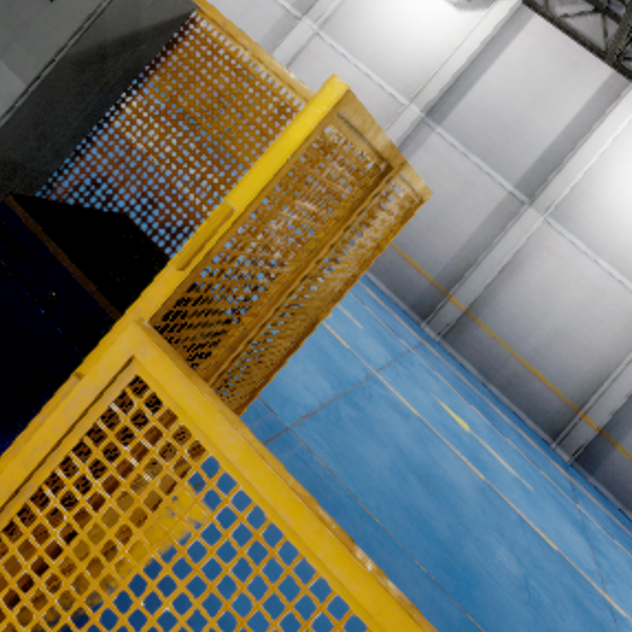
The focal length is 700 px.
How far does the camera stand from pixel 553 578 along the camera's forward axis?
28.3 ft

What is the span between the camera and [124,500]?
3.10 metres

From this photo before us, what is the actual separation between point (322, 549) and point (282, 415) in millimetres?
4936

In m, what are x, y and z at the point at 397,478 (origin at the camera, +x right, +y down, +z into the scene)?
(0.84, 1.53, 7.42)

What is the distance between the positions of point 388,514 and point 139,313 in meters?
5.13

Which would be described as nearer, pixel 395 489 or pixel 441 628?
pixel 441 628

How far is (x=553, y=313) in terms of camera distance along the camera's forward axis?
1698cm

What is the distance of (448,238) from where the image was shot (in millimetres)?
17548

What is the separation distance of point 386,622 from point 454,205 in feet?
54.4

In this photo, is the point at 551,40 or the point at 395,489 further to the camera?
the point at 551,40

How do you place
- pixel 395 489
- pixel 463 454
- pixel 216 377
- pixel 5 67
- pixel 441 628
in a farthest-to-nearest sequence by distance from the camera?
pixel 463 454
pixel 395 489
pixel 441 628
pixel 5 67
pixel 216 377

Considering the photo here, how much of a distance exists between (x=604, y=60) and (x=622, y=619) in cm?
1251

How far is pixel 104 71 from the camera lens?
3.59 meters

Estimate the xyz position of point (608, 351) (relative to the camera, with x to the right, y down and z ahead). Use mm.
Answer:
(6920, 746, 16695)

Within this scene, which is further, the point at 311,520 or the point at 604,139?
the point at 604,139

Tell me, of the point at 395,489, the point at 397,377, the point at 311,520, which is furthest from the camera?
the point at 397,377

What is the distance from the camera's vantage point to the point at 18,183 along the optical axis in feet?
12.5

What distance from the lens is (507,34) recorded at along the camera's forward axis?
1688 cm

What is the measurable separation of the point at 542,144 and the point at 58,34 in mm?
15502

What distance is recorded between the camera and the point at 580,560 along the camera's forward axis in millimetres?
10208

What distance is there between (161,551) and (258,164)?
9.08 ft

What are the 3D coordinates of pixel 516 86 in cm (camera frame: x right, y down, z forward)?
(514, -581, 1690)

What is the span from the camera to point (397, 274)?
58.8 ft
